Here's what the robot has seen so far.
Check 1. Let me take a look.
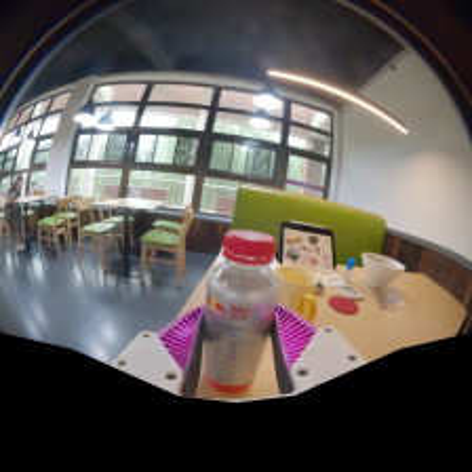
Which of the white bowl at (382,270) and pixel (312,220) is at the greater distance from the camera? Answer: Pixel (312,220).
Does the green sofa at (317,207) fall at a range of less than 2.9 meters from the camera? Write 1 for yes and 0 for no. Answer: 1
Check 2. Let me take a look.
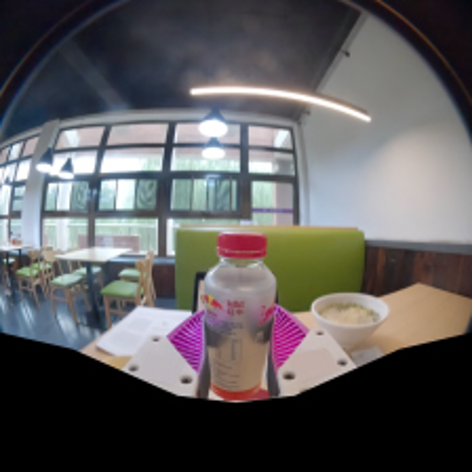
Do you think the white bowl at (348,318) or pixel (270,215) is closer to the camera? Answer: The white bowl at (348,318).
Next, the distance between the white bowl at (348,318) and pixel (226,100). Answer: About 3.17 meters.
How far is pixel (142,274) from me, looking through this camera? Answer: About 1.61 meters.
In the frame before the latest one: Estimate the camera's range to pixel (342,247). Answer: About 1.29 meters.
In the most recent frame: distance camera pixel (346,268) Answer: About 1.12 meters.
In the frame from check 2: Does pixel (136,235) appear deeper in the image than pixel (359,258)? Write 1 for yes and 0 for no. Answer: 1
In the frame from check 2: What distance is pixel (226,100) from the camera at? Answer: About 2.38 meters.
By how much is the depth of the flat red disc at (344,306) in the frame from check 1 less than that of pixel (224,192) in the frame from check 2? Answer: 2.53 meters.
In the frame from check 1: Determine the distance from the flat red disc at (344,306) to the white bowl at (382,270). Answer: About 0.23 meters.
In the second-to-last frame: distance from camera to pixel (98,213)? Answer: About 2.27 meters.
